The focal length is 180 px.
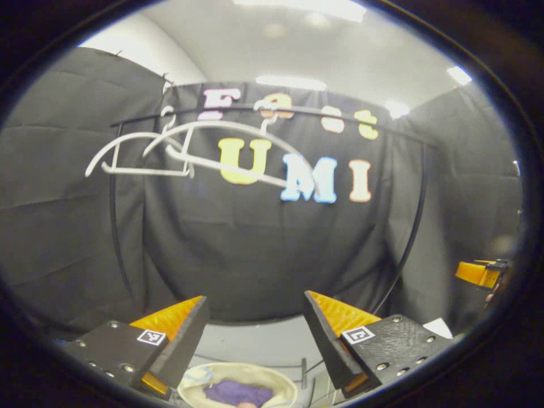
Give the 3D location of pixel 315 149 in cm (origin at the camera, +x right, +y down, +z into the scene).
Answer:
(27.9, -38.3, 107.3)

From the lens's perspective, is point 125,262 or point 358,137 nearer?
point 125,262

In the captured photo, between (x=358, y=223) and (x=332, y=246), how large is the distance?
8.89 inches

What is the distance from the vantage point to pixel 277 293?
1.03m

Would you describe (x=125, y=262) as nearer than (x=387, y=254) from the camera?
Yes

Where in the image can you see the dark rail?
(340, 114)

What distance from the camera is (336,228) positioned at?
1.01 meters

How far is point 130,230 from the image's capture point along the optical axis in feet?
2.83

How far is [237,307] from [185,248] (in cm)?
58.4

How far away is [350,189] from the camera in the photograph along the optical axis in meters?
1.03

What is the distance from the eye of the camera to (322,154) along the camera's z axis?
106.8 centimetres

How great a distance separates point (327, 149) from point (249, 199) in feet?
2.02

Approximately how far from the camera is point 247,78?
252.8 cm

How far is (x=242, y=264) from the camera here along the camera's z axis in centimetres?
99.9

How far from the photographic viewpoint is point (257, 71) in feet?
7.45

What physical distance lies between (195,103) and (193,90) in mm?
171

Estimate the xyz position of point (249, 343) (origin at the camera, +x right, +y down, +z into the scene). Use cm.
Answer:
(-10.5, 101.5, 82.2)
